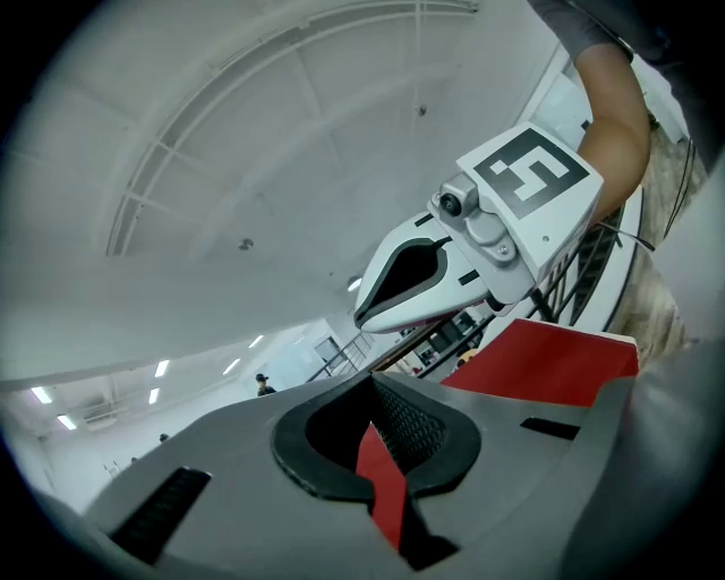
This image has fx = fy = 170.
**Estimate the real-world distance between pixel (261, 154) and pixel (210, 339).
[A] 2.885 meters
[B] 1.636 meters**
[A]

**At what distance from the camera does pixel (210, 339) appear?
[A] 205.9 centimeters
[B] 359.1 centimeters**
[A]

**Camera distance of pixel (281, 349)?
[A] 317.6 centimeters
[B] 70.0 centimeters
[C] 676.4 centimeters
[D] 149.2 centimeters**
[C]

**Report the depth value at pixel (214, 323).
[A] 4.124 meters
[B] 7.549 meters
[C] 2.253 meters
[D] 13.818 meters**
[C]

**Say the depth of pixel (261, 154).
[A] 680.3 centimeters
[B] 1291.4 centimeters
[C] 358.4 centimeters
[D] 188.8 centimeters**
[D]

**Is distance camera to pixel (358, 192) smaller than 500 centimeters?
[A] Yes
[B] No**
[A]

